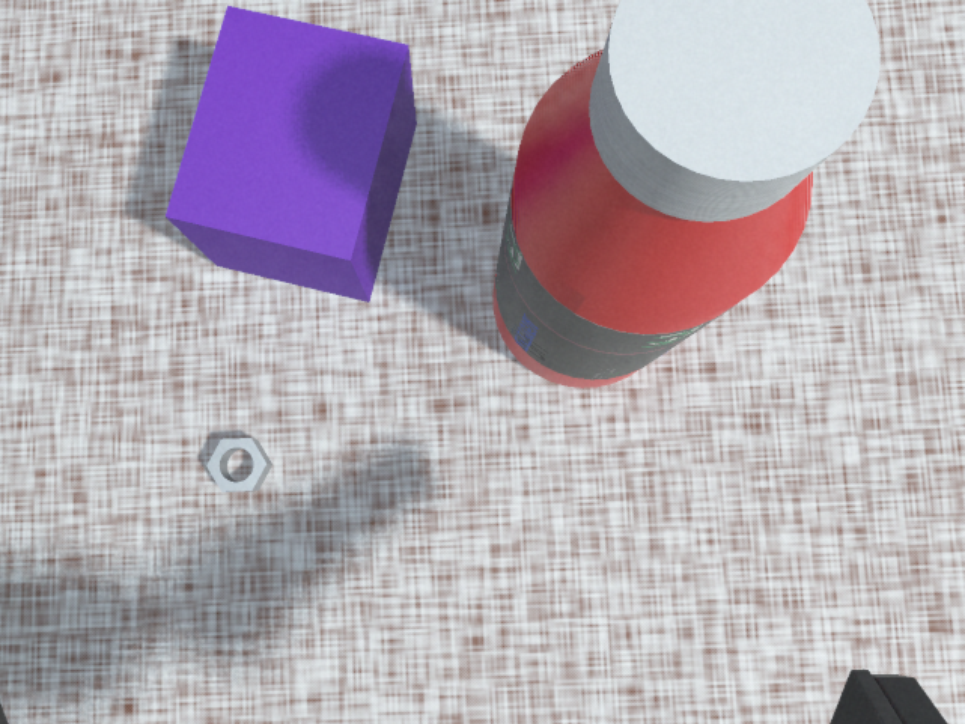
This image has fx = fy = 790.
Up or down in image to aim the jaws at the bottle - up
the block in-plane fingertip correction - left 2.6 centimeters; up 4.4 centimeters
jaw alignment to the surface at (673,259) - right 3.5 centimeters; up 4.5 centimeters
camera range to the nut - 19.4 centimeters
